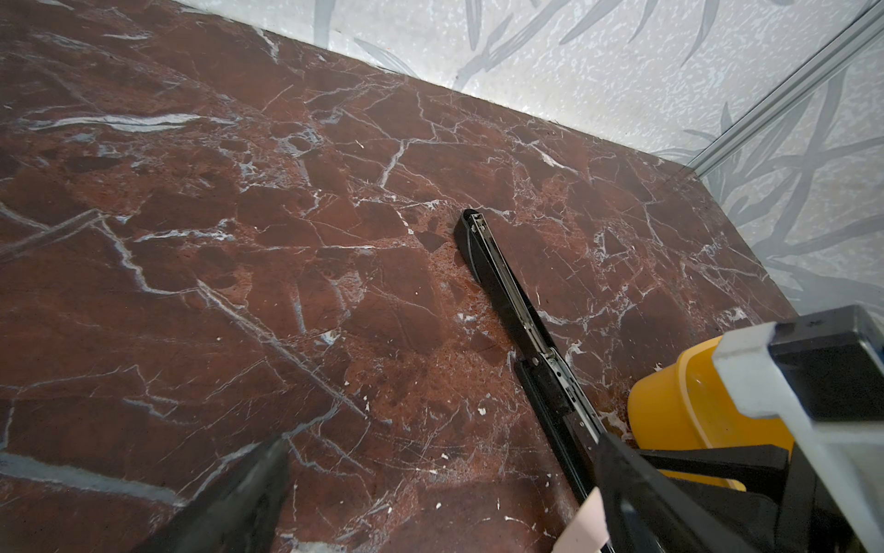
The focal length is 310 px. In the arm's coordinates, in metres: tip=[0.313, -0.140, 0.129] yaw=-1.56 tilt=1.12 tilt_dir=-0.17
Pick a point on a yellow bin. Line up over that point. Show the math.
Yellow bin: at (683, 409)
Going straight down, the gripper lands at: (365, 483)
Offset right in the image ≈ 0.212 m
Offset up in the image ≈ 0.042 m
Image right, in the arm's axes = (cos(yaw), sin(yaw)) = (cos(-1.56), sin(-1.56)) = (0.011, -1.000)
Image up, in the arm's axes = (-sin(yaw), cos(yaw)) = (1.000, 0.011)
Move = offset right × image right + offset up × image up = 0.212 × (0.011, -1.000) + 0.042 × (1.000, 0.011) = (0.044, -0.212) m
New position = tip + move = (0.313, -0.140) + (0.044, -0.212) = (0.357, -0.352) m
Length of the move = √(0.044² + (-0.212)²) = 0.217 m
Lined up before moving (within 0.02 m)? 0.217 ≥ 0.02, so no
